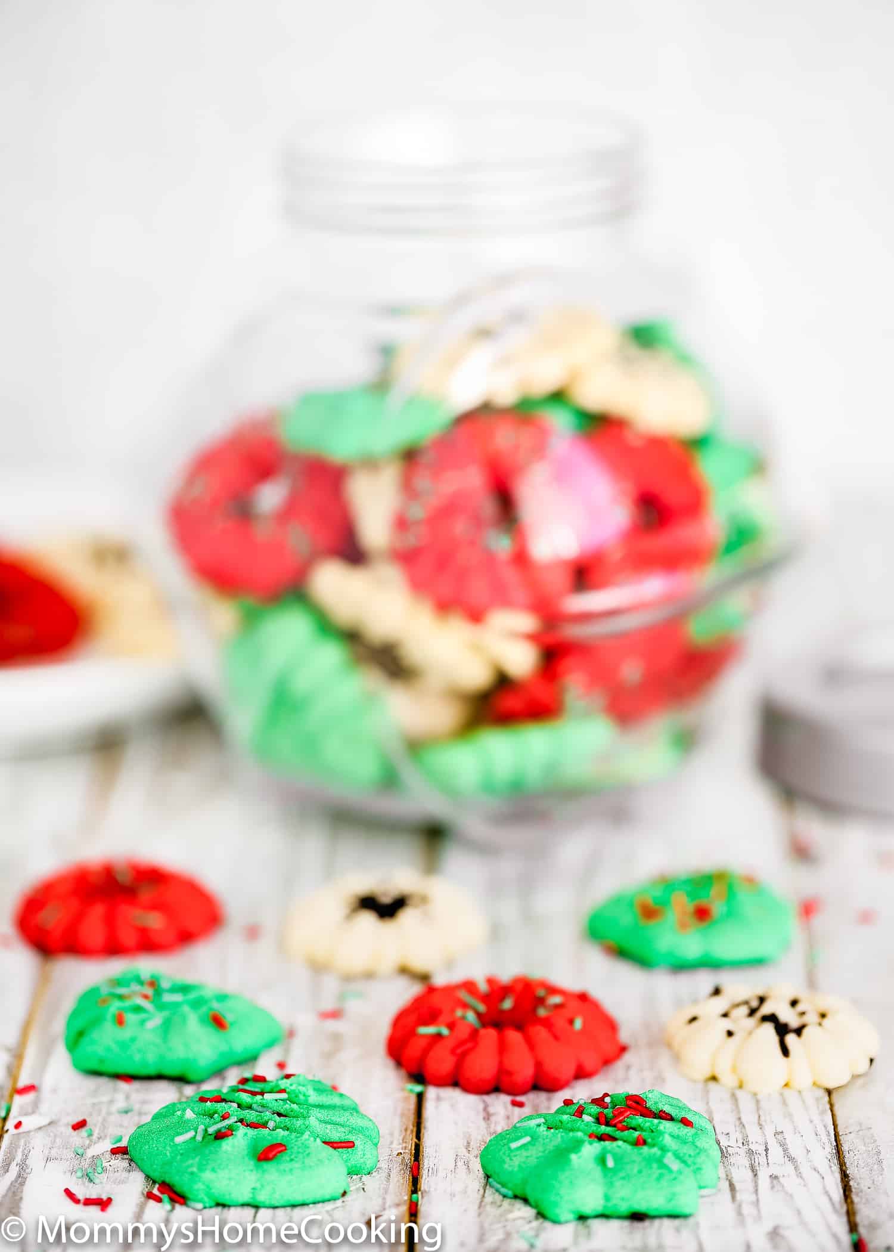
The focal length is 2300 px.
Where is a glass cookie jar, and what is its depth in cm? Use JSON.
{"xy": [467, 489], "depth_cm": 48.9}
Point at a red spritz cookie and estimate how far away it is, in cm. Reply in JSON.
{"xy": [503, 1037], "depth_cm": 43.2}
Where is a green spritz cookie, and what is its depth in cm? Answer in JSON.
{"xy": [258, 1144], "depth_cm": 40.0}
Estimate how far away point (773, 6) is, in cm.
68.6
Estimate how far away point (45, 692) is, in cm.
57.0
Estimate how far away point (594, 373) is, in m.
0.499
